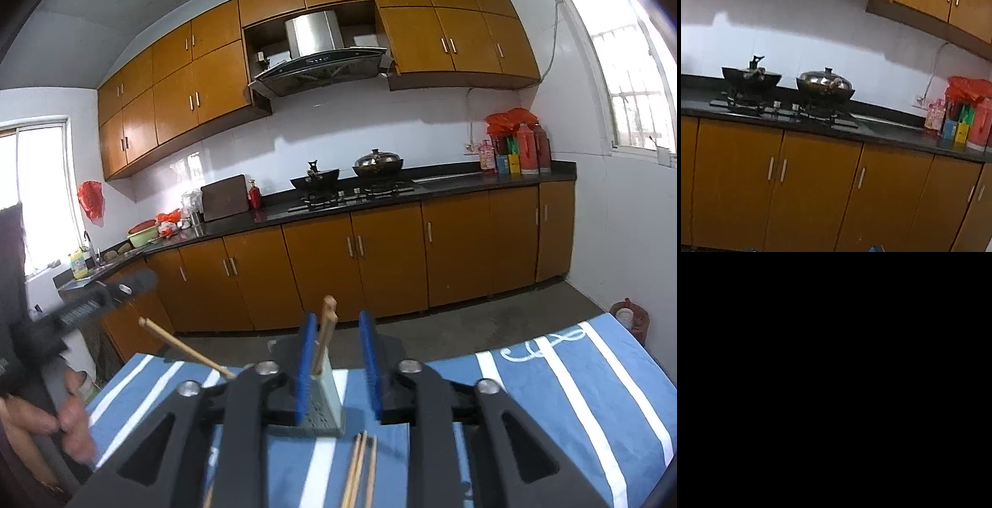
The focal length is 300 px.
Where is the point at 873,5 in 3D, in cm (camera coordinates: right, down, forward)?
(24.2, -77.1, 177.2)

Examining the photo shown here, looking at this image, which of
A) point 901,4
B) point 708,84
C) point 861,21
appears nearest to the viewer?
point 901,4

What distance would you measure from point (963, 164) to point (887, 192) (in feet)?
1.633

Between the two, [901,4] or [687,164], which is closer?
[687,164]

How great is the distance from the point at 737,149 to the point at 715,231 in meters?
0.458

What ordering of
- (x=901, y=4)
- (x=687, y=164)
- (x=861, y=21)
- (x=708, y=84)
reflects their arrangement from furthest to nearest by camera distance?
(x=861, y=21) > (x=708, y=84) > (x=901, y=4) > (x=687, y=164)

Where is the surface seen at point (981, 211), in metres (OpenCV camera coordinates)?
(0.961, 0.523, 1.733)

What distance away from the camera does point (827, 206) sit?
1447 mm

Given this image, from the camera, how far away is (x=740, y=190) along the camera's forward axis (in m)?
1.315

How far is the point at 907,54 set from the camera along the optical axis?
200.8cm

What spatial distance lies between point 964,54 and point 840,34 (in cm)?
99.7

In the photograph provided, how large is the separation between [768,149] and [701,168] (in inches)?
12.74

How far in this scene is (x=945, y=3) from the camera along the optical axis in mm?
1607

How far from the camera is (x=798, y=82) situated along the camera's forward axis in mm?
1578

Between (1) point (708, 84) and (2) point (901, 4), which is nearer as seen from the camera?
(2) point (901, 4)

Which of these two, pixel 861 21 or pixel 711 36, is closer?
pixel 711 36

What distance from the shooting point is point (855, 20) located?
1874mm

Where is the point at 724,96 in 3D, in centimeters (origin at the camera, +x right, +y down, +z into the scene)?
(-60.7, -17.8, 155.7)

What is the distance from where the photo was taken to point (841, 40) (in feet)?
6.157

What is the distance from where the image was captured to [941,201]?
1.625 meters

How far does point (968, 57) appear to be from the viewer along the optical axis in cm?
213.9

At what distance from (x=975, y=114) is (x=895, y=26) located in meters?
0.797

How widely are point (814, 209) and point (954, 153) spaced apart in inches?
32.94
